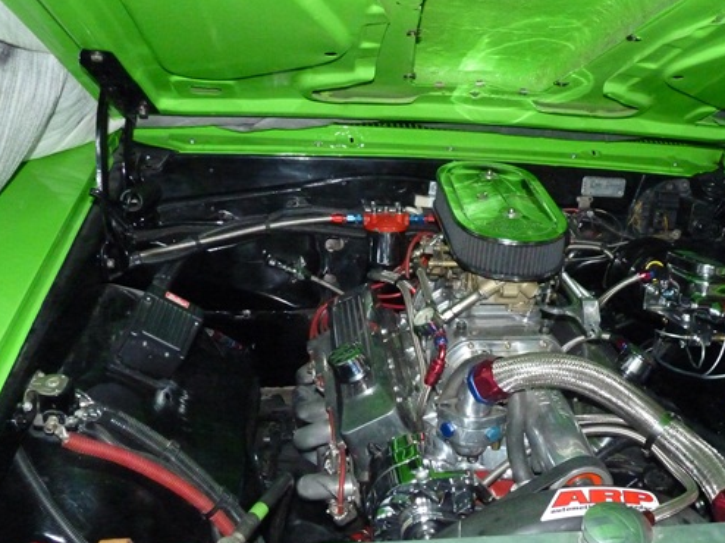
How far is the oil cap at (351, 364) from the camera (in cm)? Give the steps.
Edge pixels: (340, 346), (358, 382)
Actual size ≈ 6.3 cm
Size in the image = √((358 - 340)² + (382 - 346)²) = 40 px
Focal length ≈ 730 px
Distance = focal length · actual size / size in the image = 730 · 6.3 / 40 = 115.0 cm
